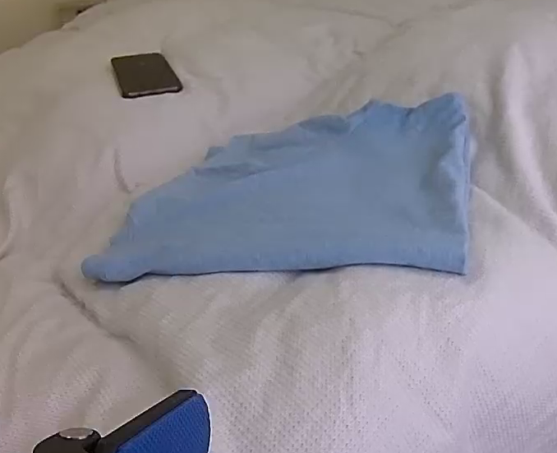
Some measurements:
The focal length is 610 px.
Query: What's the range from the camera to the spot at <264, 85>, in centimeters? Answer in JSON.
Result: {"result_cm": 74.8}
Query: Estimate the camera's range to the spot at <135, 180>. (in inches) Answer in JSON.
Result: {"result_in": 24.9}
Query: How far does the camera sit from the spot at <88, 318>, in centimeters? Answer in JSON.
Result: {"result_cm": 43.4}
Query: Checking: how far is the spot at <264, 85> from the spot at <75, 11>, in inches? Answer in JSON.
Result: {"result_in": 69.2}
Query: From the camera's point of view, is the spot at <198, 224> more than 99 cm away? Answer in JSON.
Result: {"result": false}
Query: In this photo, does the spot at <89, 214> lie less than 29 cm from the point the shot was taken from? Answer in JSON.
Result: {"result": false}
